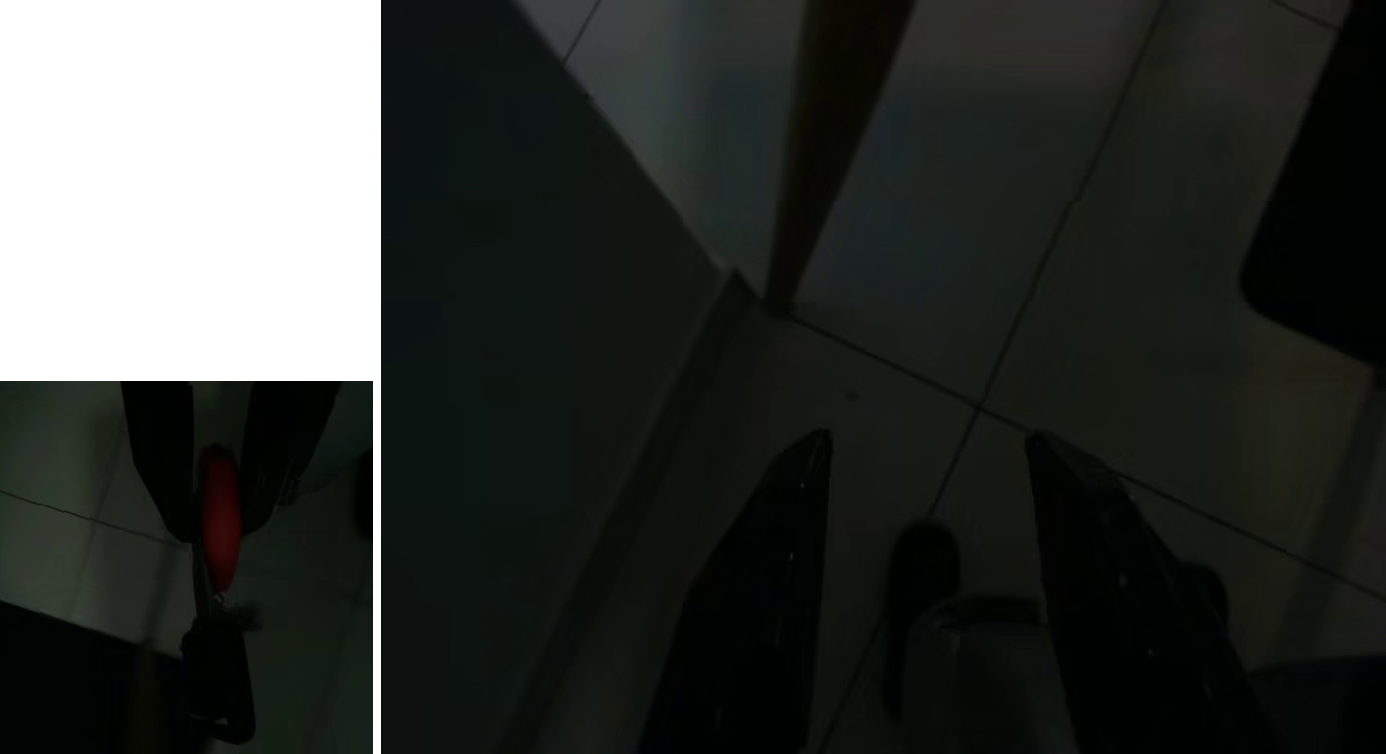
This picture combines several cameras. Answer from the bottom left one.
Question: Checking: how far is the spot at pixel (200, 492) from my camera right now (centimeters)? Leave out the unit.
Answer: 8.6

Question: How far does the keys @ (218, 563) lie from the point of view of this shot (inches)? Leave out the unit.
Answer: 3.4

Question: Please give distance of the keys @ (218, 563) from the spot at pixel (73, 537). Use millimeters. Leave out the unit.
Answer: 599

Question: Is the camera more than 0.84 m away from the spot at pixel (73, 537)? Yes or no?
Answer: No.

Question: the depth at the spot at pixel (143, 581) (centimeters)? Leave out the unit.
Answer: 62.9

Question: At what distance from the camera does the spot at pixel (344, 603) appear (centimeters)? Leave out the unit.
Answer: 62.0

